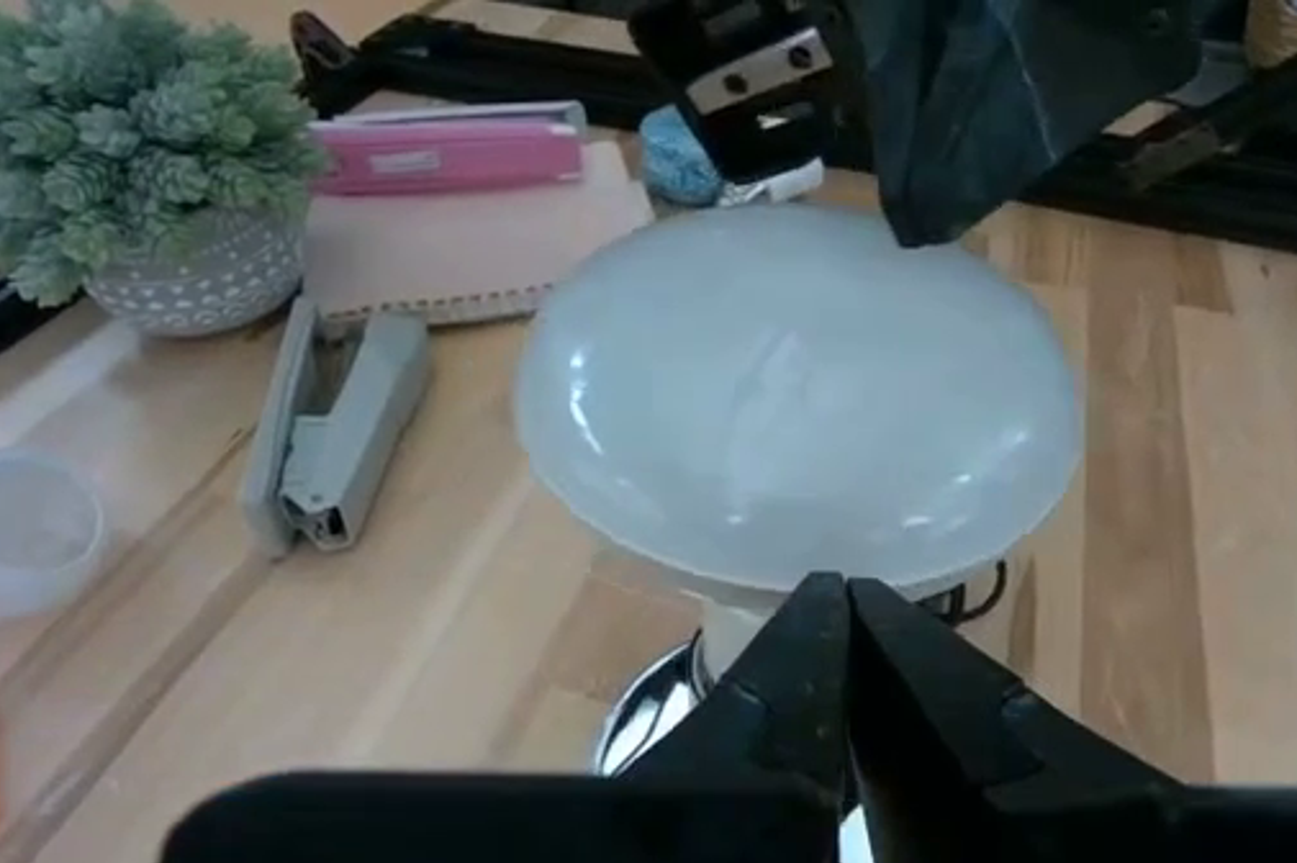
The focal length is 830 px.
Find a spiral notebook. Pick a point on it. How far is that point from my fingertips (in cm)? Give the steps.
Where the fingertips would meet: at (818, 616), depth ≈ 11.0 cm
Spiral notebook: at (458, 258), depth ≈ 42.8 cm
Ahead = object depth - fingertip depth = 42.8 - 11.0 = 31.8 cm
Right of the fingertips ≈ -15.6 cm
Down from the fingertips ≈ -12.9 cm
Total distance = √(ahead² + right² + down²) = √(31.8² + (-15.6)² + (-12.9)²) = 37.7 cm
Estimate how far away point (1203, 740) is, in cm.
27.5
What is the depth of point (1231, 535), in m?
0.336
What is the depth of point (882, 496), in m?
0.115
